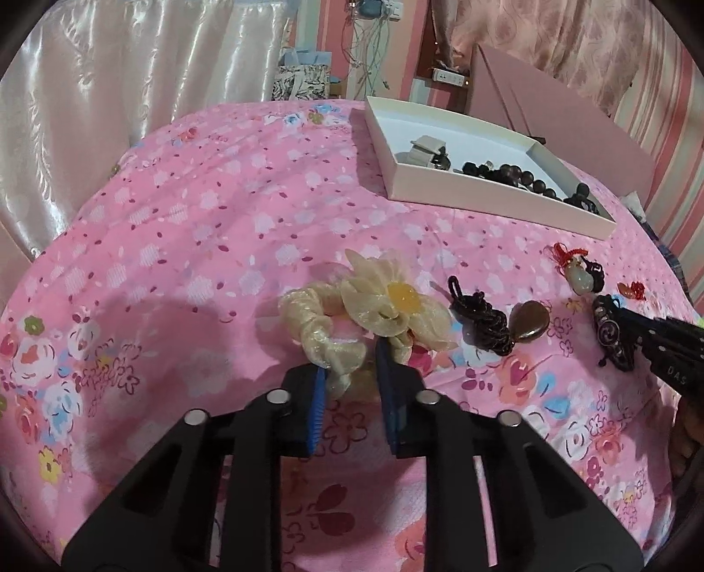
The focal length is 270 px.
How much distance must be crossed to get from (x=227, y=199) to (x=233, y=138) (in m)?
0.13

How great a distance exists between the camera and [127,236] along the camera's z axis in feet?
0.49

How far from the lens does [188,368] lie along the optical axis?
10.8 cm

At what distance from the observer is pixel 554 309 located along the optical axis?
16.3cm

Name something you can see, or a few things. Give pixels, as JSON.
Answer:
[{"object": "cream scrunchie", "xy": [335, 326]}]

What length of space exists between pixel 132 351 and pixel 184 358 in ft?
0.11

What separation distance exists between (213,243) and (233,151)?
5.50 inches

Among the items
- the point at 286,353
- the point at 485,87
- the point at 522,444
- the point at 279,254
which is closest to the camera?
the point at 522,444

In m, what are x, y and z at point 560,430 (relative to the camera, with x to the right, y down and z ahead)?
(0.120, 0.085, 0.104)

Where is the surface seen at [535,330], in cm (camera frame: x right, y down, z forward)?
(11.6, 3.0, 14.1)

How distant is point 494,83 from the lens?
2.843ft

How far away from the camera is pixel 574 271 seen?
18.6 cm

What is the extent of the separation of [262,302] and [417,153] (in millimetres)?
185

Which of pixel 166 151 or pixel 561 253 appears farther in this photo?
pixel 166 151

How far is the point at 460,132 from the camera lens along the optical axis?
0.39m

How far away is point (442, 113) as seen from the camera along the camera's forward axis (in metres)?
0.37

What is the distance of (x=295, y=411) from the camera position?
2.84 inches

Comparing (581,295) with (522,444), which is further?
(581,295)
